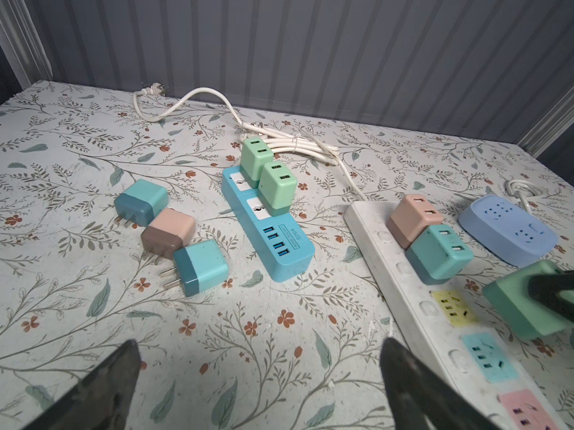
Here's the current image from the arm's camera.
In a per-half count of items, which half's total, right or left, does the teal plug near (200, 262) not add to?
right
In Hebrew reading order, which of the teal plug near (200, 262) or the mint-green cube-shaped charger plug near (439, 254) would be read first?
the mint-green cube-shaped charger plug
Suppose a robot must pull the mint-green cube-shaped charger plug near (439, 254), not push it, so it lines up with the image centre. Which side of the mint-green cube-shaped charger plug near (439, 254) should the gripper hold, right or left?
left
